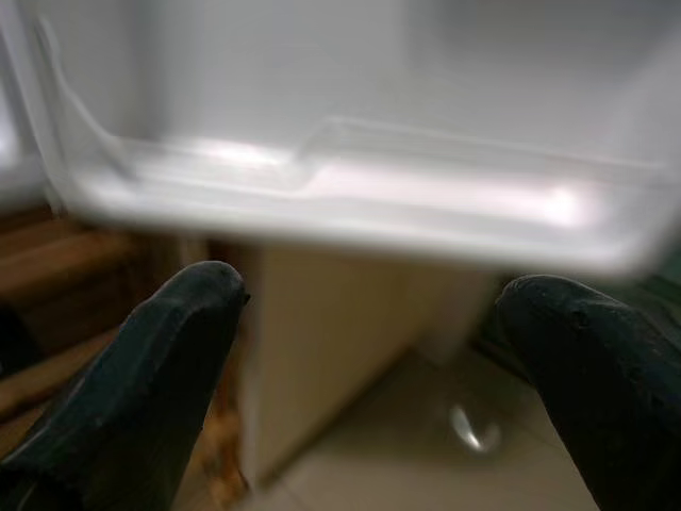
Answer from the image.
1. Which is closest to the camera between the point at (566, 359) and the point at (477, 463)? Answer in a sentence.
The point at (566, 359) and the point at (477, 463) differ in depth, and the closer of them is the point at (566, 359).
2. Which is closest to the camera between the point at (592, 437) and the point at (250, 417)? Answer in a sentence.
The point at (592, 437) and the point at (250, 417) differ in depth, and the closer of them is the point at (592, 437).
3. Which is closest to the camera between the point at (429, 306) and the point at (183, 298)? Answer in a sentence.
The point at (429, 306) and the point at (183, 298) differ in depth, and the closer of them is the point at (183, 298).
4. how far away is the point at (206, 479) from the camera in this shot
Answer in a sentence.
The estimated depth of the point at (206, 479) from the camera is 70.7cm.
5. how far is the point at (429, 306) from the point at (206, 479) in real life
Answer in a sentence.
The actual distance between the point at (206, 479) and the point at (429, 306) is close to 49.9cm.
6. How much distance lies between the point at (183, 298) and the point at (592, 437), point to point? Answer in a sentence.
The distance of the point at (183, 298) from the point at (592, 437) is about 7.3cm.
